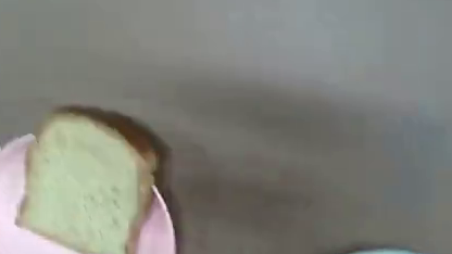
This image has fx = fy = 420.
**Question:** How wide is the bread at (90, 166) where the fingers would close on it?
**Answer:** 114 mm.

